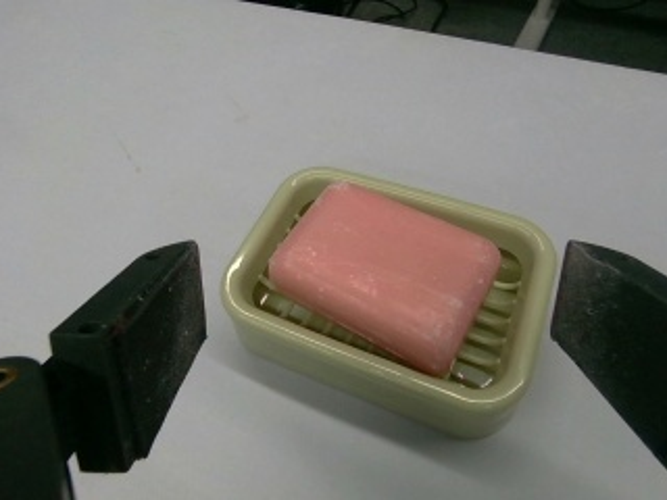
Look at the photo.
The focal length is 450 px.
Query: Depth estimate for the white tabletop at (78, 136), please.
Result: approximately 29.7 centimetres
Query: Along the camera's depth axis, how much farther is pixel (557, 446) than pixel (117, 378)?
Result: approximately 9.8 centimetres
Query: i need the depth for the cream soap dish at (359, 369)
Result: approximately 16.0 centimetres
